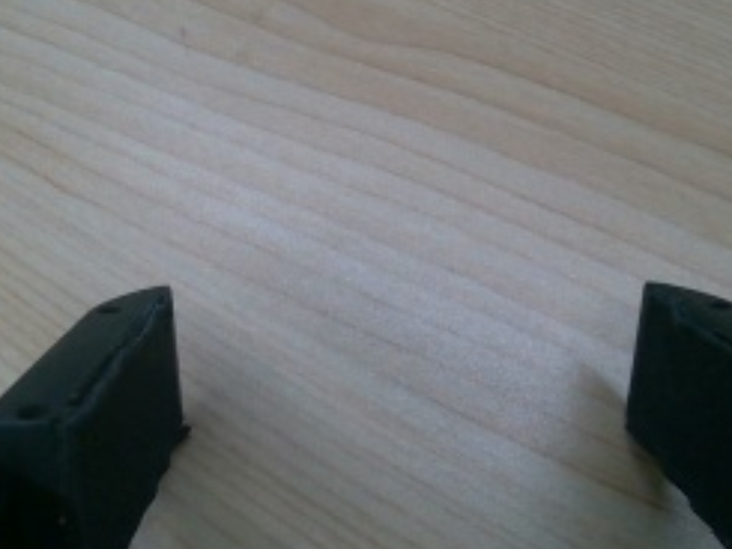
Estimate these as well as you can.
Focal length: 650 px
So how far away from us is the surface at [458, 192] in this picture in centimeters? Roughly is fine. Tell me briefly. Answer: The camera sees the surface at [458, 192] at a depth of 13 cm.
Tell me the distance from the viewpoint to the surface at [401, 547]. In centimeters, please. Roughly is fine. Tell me briefly. Answer: Seen from the camera, the surface at [401, 547] lies at a depth of 10 cm.
Tell me how far into the scene the surface at [548, 105] sits, measured from the camera. In centimeters, please. Roughly is fine. Tell me briefly. Answer: The depth of the surface at [548, 105] is 14 cm.
